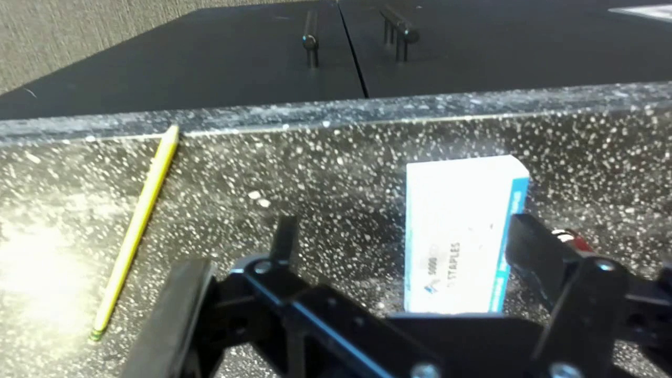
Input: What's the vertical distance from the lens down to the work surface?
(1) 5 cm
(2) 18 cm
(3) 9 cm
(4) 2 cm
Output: 2
